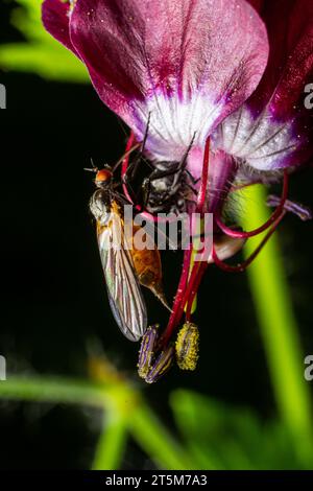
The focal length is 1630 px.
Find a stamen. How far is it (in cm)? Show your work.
Pixel: (197, 269)
Opposite edges: (166, 344), (208, 139)
Apparent size = √((208 - 166)² + (344 - 139)²) = 209 px
Physical size ≈ 1.1 cm
Depth = focal length · physical size / apparent size = 1630 · 1.1 / 209 = 8.6 cm
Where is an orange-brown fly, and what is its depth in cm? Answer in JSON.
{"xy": [124, 258], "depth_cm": 8.5}
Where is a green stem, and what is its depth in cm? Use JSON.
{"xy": [158, 441], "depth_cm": 10.9}
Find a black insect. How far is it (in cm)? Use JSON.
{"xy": [163, 183], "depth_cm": 8.8}
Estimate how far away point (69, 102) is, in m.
0.114
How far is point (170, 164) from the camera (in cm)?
8.8
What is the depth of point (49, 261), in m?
0.118
